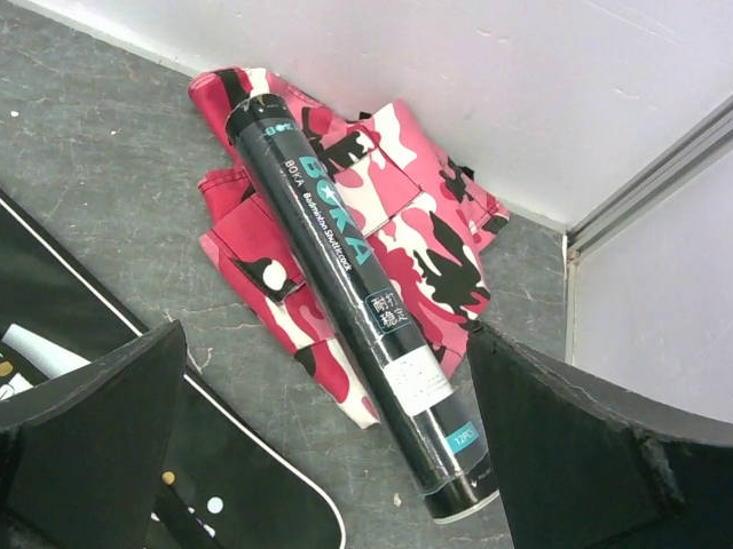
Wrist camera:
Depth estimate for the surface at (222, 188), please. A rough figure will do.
0.48 m
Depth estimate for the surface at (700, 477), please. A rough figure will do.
0.06 m
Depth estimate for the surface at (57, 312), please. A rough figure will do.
0.38 m
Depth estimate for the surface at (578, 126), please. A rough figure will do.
0.56 m
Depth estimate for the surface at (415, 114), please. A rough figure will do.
0.60 m
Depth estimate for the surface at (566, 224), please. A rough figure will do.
0.67 m
